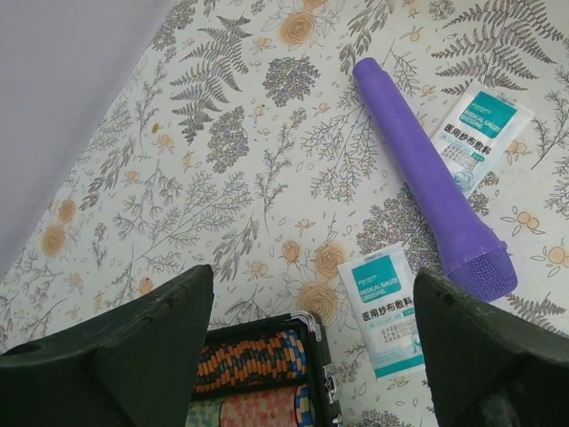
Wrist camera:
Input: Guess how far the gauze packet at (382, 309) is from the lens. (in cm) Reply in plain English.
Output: The gauze packet at (382, 309) is at a depth of 33.8 cm.
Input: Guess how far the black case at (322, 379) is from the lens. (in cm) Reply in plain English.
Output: The black case at (322, 379) is at a depth of 31.3 cm.
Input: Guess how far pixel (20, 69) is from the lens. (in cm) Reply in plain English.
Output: Pixel (20, 69) is at a depth of 45.2 cm.
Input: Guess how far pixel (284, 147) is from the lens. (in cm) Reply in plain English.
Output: Pixel (284, 147) is at a depth of 41.6 cm.
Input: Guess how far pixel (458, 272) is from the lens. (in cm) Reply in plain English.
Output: Pixel (458, 272) is at a depth of 28.4 cm.
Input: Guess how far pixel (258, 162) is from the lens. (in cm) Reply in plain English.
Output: Pixel (258, 162) is at a depth of 42.5 cm.
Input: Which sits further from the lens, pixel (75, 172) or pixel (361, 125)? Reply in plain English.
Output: Of pixel (361, 125) and pixel (75, 172), the one sitting further away is pixel (75, 172).
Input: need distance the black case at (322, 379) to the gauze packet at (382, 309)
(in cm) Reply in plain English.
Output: In the real scene, the black case at (322, 379) and the gauze packet at (382, 309) are separated by 7.5 cm, point to point.
